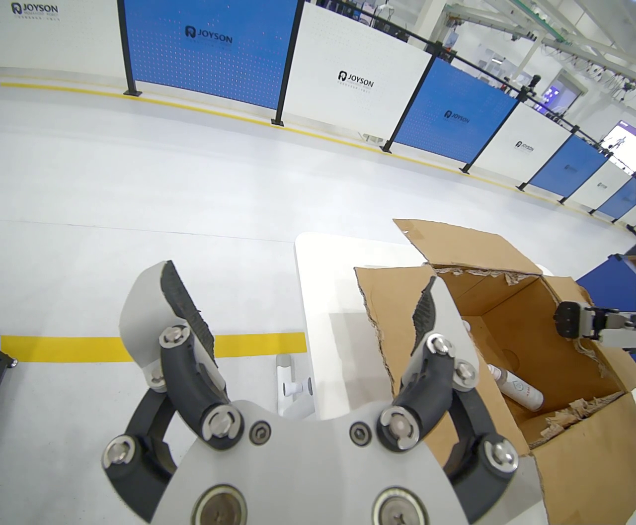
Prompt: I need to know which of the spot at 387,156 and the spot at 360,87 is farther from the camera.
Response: spot at 387,156

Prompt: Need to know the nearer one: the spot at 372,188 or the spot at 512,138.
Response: spot at 372,188

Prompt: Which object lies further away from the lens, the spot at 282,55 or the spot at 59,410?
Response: spot at 282,55

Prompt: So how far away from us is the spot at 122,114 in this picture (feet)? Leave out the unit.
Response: 6.2

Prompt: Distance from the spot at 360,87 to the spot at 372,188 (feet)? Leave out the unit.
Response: 3.8

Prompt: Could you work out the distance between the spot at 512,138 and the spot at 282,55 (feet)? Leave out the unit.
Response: 9.8

